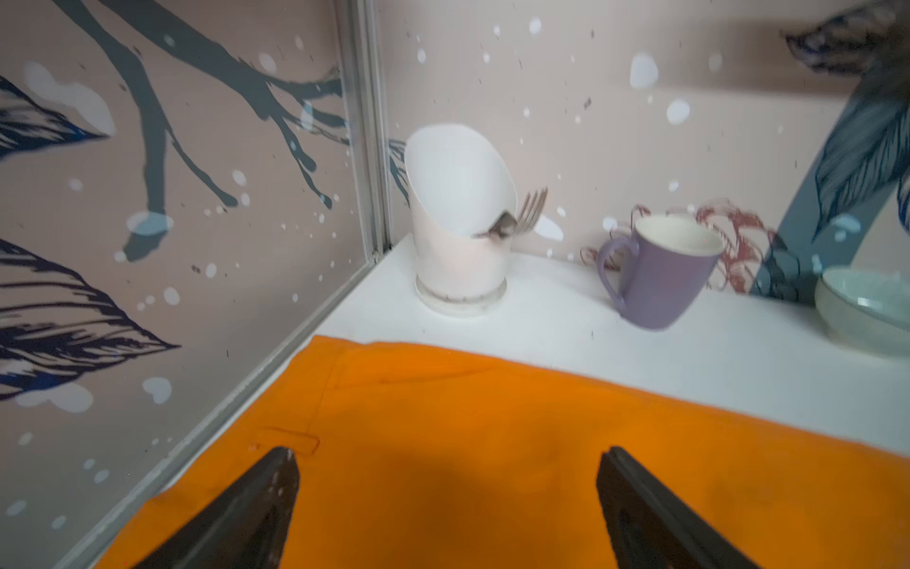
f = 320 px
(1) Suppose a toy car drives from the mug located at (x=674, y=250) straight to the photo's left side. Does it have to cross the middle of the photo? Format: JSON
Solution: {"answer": "yes"}
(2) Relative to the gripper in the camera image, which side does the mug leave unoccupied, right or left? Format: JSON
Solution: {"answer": "left"}
